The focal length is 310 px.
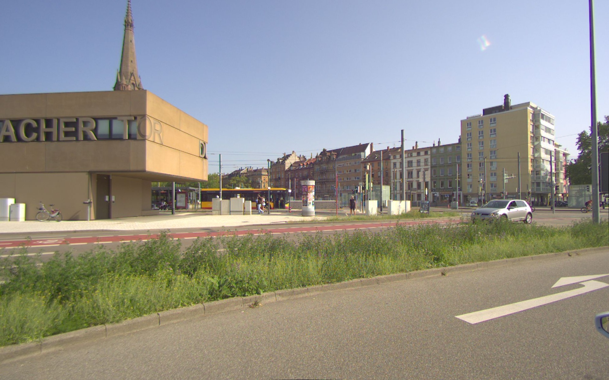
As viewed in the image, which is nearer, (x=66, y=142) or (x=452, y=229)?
(x=452, y=229)

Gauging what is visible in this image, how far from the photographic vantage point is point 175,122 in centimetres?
2219

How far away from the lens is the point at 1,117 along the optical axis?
19216mm

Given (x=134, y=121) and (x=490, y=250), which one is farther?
(x=134, y=121)

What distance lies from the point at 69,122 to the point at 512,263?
922 inches

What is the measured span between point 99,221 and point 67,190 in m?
4.20

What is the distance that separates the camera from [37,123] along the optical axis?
19.0 metres

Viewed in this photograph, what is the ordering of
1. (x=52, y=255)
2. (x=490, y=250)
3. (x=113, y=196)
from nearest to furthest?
(x=490, y=250)
(x=52, y=255)
(x=113, y=196)

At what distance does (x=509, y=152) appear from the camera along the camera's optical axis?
252 ft

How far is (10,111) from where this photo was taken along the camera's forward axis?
62.8 ft

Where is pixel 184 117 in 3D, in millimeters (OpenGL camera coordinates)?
(-9237, 5385, -23527)

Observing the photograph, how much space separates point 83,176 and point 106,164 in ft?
5.47

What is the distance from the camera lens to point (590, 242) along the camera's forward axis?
903 cm

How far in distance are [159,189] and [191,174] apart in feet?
70.6

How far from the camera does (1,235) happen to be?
11321 millimetres

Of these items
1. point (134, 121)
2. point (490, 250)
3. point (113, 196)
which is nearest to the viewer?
point (490, 250)

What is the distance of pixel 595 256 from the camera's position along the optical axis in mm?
7810

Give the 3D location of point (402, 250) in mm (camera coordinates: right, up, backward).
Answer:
(2257, -1317, -7385)

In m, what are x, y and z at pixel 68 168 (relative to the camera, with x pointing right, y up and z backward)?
(-14.29, 1.38, -18.76)

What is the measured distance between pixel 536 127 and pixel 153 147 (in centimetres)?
8798

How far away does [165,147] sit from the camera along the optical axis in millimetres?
20827

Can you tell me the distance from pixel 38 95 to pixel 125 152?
259 inches
